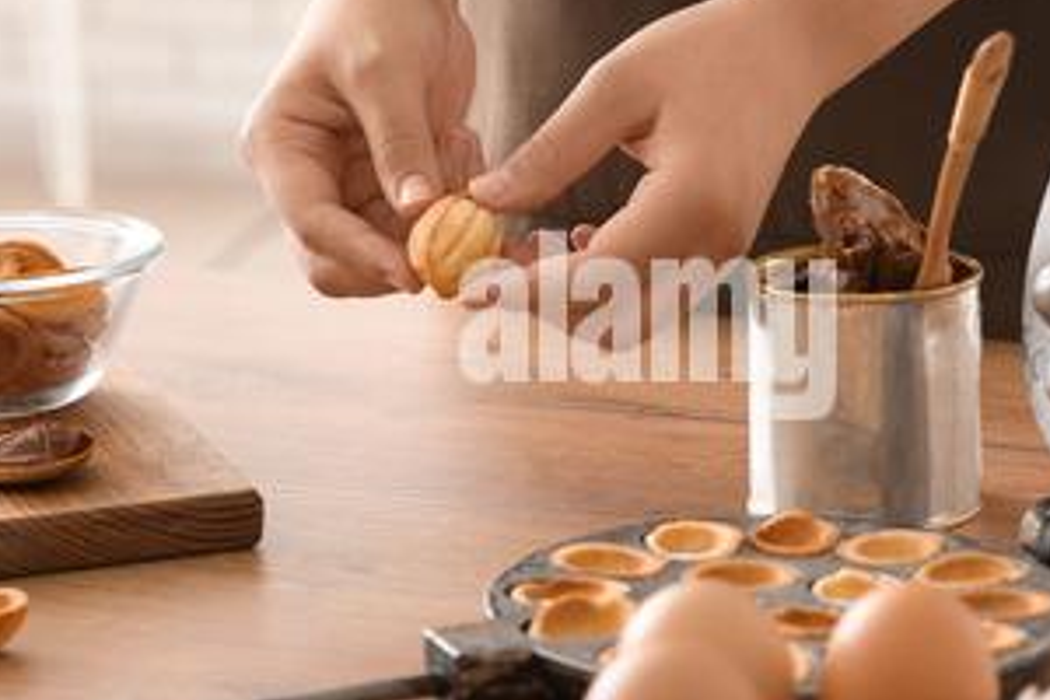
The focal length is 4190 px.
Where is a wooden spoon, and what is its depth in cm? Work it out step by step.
Position in the image: (964, 152)
Edge pixels: (922, 288), (999, 33)
Apparent span = √((999 − 922)² + (288 − 33)²) = 266 px
Physical span ≈ 8.1 cm
Depth = focal length × physical span ÷ apparent span = 4190 × 8.1 ÷ 266 = 127.6 cm
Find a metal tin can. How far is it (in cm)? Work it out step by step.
Position in the image: (866, 397)
Edge pixels: (771, 257), (950, 526)
Apparent span = √((950 − 771)² + (526 − 257)²) = 323 px
Physical span ≈ 10.1 cm
Depth = focal length × physical span ÷ apparent span = 4190 × 10.1 ÷ 323 = 131.0 cm
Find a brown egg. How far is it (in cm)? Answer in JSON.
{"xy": [908, 680], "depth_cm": 107.8}
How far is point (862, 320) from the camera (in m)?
1.293
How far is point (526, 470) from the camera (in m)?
1.389
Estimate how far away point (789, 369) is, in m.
1.305
